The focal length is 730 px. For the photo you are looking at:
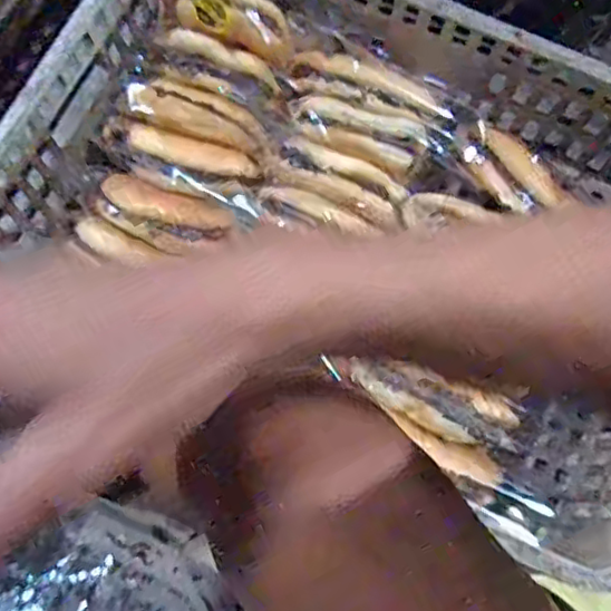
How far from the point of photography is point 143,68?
712 mm

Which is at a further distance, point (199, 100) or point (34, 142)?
point (199, 100)

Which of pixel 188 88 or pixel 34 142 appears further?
pixel 188 88

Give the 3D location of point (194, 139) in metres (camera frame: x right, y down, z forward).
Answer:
(-0.105, -0.157, 0.691)

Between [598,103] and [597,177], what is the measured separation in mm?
91

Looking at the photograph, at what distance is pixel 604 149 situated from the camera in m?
0.733

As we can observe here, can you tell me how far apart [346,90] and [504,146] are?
15.9cm

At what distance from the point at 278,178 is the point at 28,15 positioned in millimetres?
335

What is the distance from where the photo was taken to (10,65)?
0.762m

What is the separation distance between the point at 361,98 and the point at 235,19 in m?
0.145

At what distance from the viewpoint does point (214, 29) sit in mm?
699

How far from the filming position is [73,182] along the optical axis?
70.4cm

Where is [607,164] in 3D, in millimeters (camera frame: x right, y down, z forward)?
(304, -142, 746)

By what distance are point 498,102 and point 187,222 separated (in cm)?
33.0

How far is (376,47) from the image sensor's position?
2.332ft

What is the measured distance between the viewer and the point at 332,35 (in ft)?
2.342

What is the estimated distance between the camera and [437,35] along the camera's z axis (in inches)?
26.98

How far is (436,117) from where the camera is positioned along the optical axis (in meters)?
0.724

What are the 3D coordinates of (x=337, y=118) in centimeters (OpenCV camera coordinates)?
(3.0, -17.5, 68.5)

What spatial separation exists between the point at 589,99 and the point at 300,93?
0.275m
